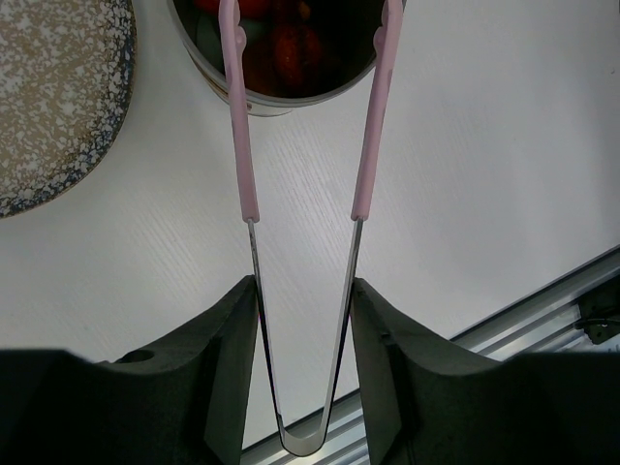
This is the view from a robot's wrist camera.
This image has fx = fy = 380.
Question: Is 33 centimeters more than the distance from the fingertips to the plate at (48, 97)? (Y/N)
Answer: Y.

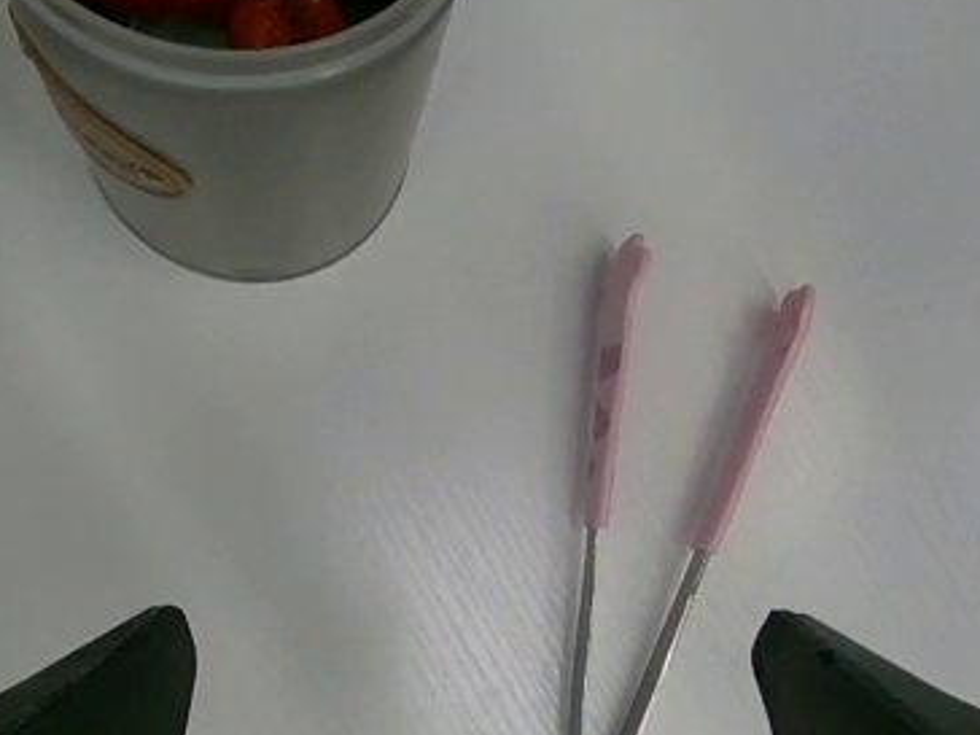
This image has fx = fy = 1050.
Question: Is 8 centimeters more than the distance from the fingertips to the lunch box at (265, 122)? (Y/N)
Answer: N.

